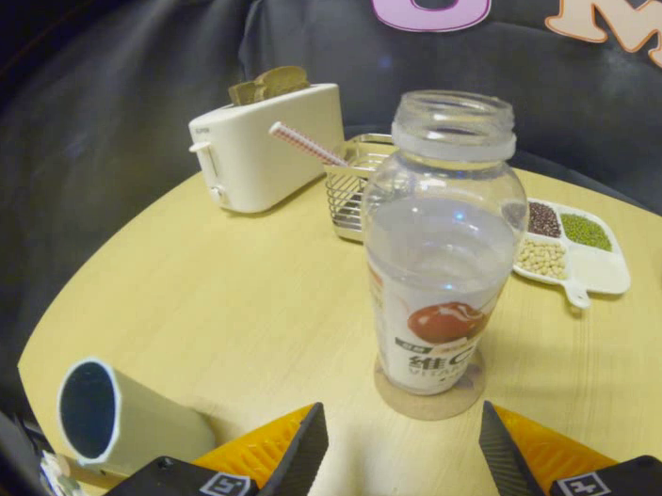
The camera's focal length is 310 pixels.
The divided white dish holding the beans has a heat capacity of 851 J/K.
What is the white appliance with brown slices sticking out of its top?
A toaster
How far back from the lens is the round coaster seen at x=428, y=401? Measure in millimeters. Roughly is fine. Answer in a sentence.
The camera is 174 mm from the round coaster seen at x=428, y=401.
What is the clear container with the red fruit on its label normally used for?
It is normally used for holding a drink.
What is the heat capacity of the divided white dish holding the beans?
The divided white dish has a heat capacity of 851 J/K.
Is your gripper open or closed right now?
Open
